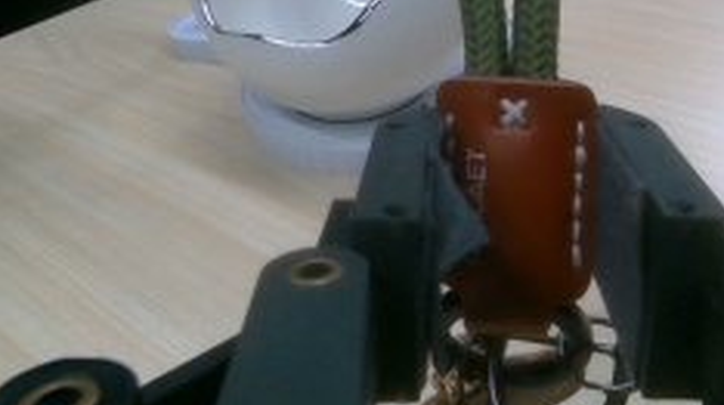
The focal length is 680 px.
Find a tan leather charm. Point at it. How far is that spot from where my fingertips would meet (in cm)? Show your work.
Where the fingertips would meet: at (503, 156), depth ≈ 11.2 cm
Tan leather charm: at (521, 122), depth ≈ 8.2 cm
Forward = object depth - fingertip depth = 8.2 - 11.2 = -3.0 cm
Right of the fingertips ≈ 0.0 cm
Down from the fingertips ≈ -0.6 cm
Distance = sqrt(forward^2 + right^2 + down^2) = sqrt((-3.0)^2 + 0.0^2 + (-0.6)^2) = 3.1 cm
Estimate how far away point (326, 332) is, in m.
0.053
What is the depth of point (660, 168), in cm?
7.6
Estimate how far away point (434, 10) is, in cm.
28.7
